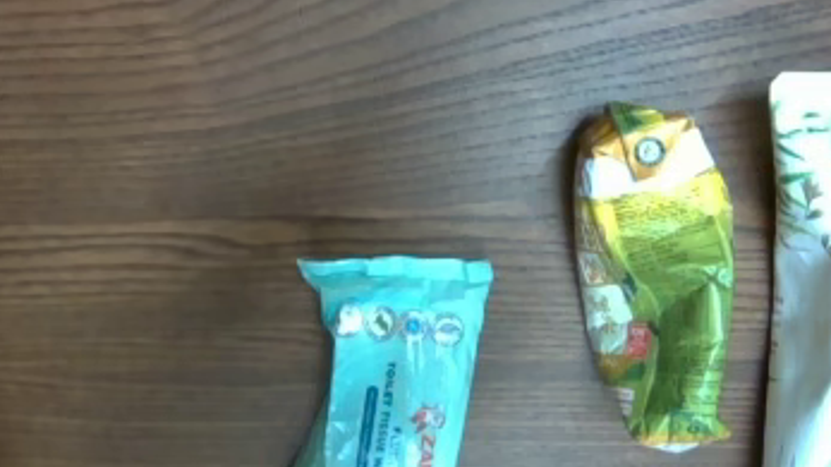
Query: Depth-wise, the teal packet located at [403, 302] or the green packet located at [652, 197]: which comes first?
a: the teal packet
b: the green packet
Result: b: the green packet
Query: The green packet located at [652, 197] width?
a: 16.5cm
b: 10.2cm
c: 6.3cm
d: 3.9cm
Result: c: 6.3cm
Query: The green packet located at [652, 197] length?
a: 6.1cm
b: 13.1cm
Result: b: 13.1cm
